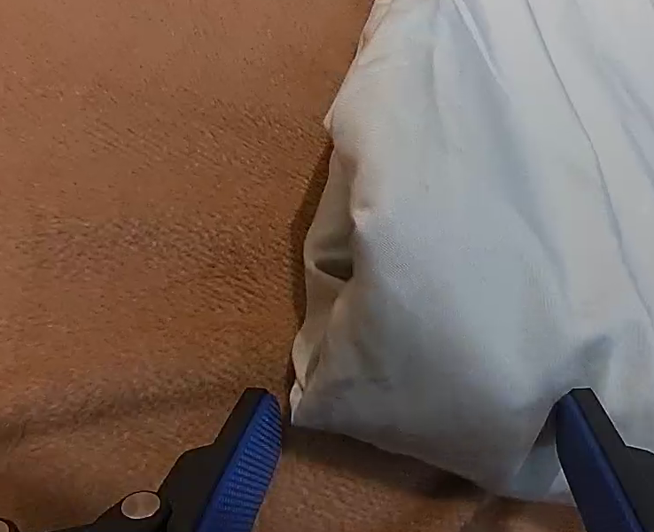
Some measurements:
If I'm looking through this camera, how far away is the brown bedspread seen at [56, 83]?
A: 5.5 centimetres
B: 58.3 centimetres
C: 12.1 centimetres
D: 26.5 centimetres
C: 12.1 centimetres
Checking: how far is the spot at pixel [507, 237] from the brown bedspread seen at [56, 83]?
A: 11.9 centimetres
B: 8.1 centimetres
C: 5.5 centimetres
A: 11.9 centimetres
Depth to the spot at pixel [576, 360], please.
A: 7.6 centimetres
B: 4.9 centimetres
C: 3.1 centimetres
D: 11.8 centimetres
D: 11.8 centimetres
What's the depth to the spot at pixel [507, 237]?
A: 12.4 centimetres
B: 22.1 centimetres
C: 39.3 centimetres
A: 12.4 centimetres
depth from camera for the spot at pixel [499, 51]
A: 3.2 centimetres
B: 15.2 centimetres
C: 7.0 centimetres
B: 15.2 centimetres
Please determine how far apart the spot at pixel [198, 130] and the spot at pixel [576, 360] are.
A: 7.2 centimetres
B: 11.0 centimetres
B: 11.0 centimetres
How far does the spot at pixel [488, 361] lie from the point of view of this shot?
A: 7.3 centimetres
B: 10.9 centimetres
B: 10.9 centimetres
